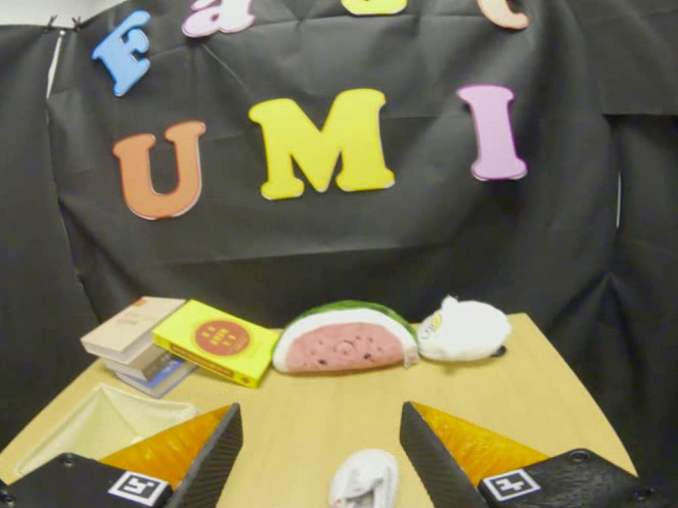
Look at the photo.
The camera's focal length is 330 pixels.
Were the yellow book swapped with the watermelon-slice plush at (348, 335), would the yellow book move toward the left side of the frame?
no
Would a hand coming straight in from the right edge of the frame pass the yellow book's horizontal position before reaching the watermelon-slice plush at (348, 335)'s?
no
Suppose a camera move to centre the white plush at (462, 335) is too large. Which side of centre will the white plush at (462, 335) end up on, right or left?
left
